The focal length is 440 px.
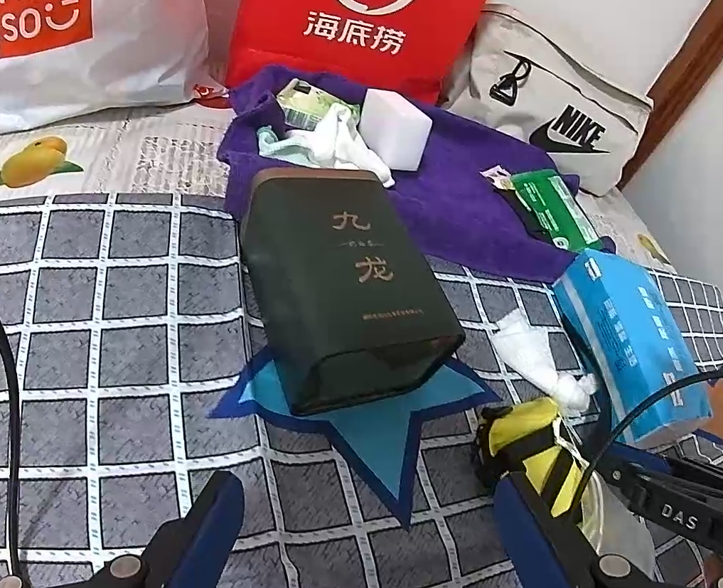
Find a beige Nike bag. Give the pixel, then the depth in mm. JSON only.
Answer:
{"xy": [561, 107], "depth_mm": 463}

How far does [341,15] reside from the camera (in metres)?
0.359

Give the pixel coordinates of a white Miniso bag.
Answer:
(57, 6)

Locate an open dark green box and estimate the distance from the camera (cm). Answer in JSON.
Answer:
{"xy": [348, 292], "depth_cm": 19.1}

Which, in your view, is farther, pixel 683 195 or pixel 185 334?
pixel 683 195

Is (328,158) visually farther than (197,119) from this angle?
No

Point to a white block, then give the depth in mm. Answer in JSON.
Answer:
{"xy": [394, 132], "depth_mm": 340}

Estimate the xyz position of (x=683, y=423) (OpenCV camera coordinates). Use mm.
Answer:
(232, 82, 241)

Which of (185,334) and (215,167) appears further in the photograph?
(215,167)

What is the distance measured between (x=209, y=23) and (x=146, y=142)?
0.171 m

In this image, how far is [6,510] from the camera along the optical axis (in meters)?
0.128

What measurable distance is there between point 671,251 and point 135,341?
2.803 ft

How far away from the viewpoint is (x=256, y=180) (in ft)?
0.748

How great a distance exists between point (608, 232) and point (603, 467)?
387mm

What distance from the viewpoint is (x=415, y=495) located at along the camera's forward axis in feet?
0.661

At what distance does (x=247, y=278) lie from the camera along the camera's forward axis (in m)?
0.254

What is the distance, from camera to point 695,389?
0.257m

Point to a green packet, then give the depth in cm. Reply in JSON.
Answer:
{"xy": [554, 214], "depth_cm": 41.3}

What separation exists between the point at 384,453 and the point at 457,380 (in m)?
0.071

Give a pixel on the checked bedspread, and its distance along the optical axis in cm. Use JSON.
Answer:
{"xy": [28, 370], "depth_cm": 17.2}

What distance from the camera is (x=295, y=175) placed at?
233 mm

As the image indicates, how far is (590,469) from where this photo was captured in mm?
210

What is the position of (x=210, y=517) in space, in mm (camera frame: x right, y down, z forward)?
(-34, 49, 84)
